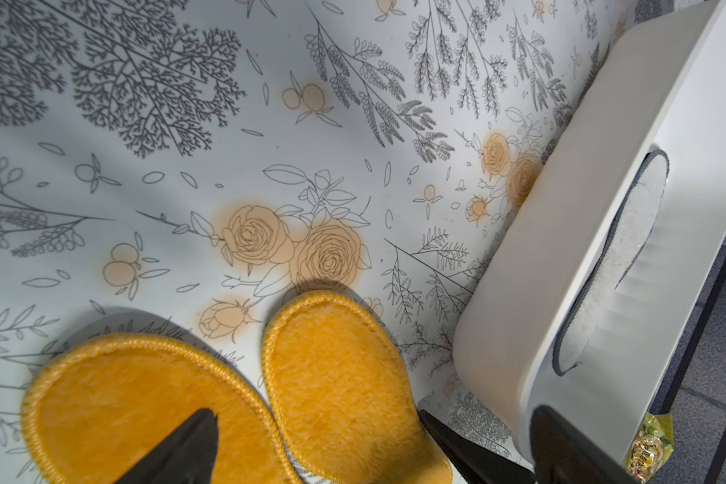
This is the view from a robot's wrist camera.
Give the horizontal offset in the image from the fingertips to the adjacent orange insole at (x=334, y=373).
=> 0.020 m to the left
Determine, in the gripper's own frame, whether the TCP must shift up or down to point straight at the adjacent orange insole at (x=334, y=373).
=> down
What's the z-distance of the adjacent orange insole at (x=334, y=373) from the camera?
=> about 0.185 m
